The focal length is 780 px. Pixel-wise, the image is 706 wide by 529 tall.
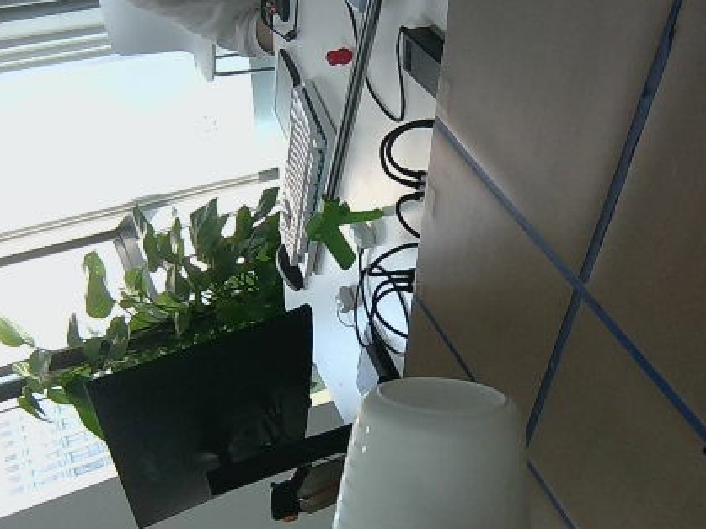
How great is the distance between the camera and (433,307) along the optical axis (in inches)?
34.30

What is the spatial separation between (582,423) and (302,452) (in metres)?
0.70

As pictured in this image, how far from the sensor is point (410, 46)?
86.0 centimetres

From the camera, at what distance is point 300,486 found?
148.2 centimetres

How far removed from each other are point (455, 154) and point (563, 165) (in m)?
0.17

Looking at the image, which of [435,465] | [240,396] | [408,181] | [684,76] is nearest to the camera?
[435,465]

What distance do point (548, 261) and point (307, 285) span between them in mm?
1044

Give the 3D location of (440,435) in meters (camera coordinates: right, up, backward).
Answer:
(0.027, -0.054, -0.243)

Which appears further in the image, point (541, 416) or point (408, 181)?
point (408, 181)

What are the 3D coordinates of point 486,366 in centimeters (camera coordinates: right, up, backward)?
(13.5, -10.4, -78.7)

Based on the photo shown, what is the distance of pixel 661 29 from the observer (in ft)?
1.48

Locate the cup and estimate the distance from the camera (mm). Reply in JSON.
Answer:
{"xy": [418, 524], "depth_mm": 239}

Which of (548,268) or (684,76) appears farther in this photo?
(548,268)

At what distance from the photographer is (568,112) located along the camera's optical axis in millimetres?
552

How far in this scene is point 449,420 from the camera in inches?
9.70

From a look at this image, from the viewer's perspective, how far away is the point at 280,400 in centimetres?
124.1

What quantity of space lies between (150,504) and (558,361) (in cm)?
89.6

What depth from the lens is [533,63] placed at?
1.891ft
